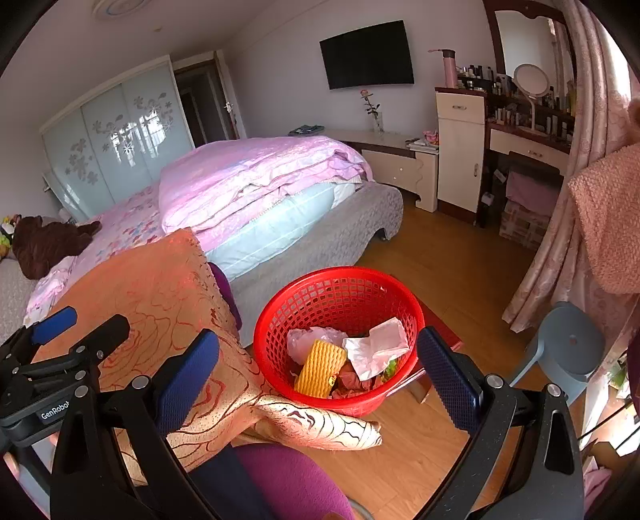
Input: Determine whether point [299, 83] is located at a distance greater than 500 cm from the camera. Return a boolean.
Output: False
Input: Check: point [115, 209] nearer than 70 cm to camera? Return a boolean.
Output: False
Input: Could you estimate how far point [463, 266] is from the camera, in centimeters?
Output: 103.0 cm.
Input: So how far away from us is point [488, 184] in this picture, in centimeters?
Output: 114.6 cm.
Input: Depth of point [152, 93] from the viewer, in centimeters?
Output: 224.1 cm.
